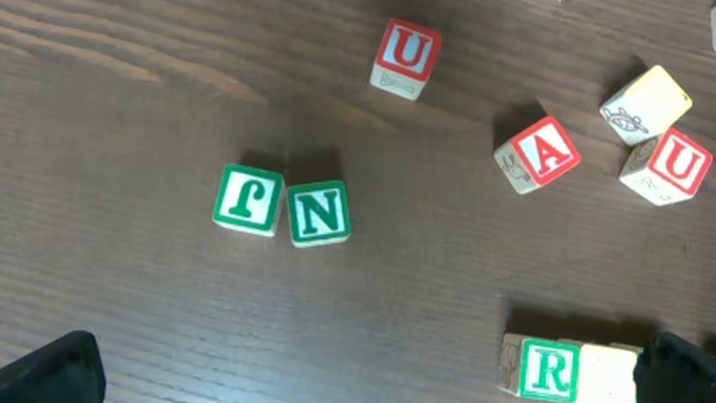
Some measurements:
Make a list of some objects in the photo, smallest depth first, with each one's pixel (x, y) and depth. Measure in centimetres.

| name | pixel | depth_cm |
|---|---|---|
| plain wooden block | [531, 368] | 26.8 |
| plain wooden block | [248, 198] | 27.2 |
| green letter block | [319, 213] | 27.4 |
| plain wooden block | [539, 154] | 29.0 |
| plain wooden block | [406, 56] | 29.5 |
| plain wooden block | [669, 167] | 29.5 |
| plain wooden block | [654, 102] | 30.3 |

